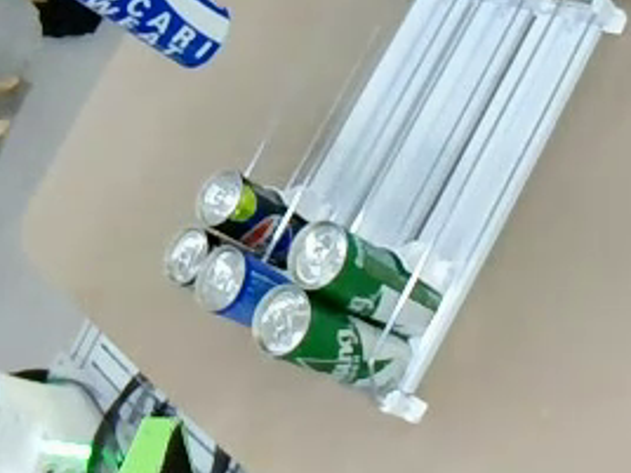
As seen in the photo, which lies farther from the camera: pixel x=328, y=267 or the white three-lane rack at x=467, y=81?
=> the white three-lane rack at x=467, y=81
How far back from the lens is pixel x=231, y=220? A rough figure will do. Don't use digits.
=> seventy centimetres
From this vantage point, how far off is pixel x=196, y=177? A rough figure will do. Don't use digits.
=> ninety-five centimetres
Which one is closer to the lens, pixel x=281, y=429 or pixel x=78, y=15, in this image?
=> pixel x=281, y=429
I want to know how far pixel x=10, y=290 is from the camera. A rough figure will do. Don't use digits.
=> two hundred seventy-six centimetres
